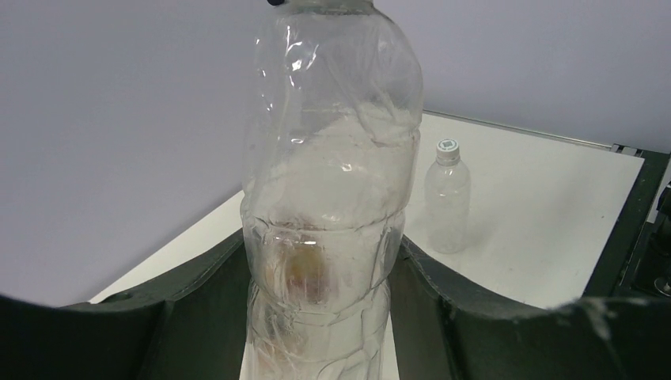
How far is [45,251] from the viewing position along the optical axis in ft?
1.975

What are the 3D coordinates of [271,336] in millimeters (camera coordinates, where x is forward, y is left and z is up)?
(102, 18, -42)

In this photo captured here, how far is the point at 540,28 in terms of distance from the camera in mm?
704

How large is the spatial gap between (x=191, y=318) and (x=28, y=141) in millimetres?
651

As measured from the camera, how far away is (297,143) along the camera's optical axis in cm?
8.6

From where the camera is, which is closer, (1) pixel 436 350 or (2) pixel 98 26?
(1) pixel 436 350

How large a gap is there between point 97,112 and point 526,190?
31.24 inches

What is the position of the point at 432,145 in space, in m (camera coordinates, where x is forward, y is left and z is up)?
(0.825, -0.238, 0.118)

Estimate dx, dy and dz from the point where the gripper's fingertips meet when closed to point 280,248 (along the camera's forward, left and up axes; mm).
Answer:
(-60, 9, 3)

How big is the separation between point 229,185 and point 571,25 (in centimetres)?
80.4

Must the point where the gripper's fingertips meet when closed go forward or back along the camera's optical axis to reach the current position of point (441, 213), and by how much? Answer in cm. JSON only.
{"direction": "forward", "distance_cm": 37.3}

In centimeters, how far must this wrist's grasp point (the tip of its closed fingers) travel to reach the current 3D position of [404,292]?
5.4

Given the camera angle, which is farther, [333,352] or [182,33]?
[182,33]

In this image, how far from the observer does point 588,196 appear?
0.610 meters

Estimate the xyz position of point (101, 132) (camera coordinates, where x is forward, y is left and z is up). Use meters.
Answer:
(0.603, 0.412, 0.110)

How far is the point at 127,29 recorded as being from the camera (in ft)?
1.901

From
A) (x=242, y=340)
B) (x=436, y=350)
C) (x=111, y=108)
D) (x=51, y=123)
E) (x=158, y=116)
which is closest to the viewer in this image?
(x=436, y=350)

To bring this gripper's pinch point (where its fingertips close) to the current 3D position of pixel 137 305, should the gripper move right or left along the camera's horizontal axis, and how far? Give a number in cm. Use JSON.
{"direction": "left", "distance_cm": 3.3}

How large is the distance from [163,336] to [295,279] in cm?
3.4

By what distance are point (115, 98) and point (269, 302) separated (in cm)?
65.4

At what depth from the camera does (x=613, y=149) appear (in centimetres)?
71.0

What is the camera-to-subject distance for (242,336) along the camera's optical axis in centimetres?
11.8

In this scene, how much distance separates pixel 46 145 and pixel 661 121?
1112 mm

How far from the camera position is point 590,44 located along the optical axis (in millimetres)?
662

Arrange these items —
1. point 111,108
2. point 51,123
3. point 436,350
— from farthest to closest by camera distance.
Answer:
point 111,108
point 51,123
point 436,350

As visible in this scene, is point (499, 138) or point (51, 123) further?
point (499, 138)

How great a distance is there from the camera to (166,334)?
0.216 ft
